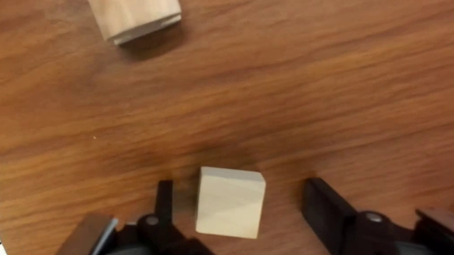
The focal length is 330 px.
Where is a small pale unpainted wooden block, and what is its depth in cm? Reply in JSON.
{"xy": [231, 187], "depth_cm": 14.8}
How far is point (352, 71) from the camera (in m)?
0.15
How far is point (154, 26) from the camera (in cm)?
13.4
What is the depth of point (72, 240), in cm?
10.6
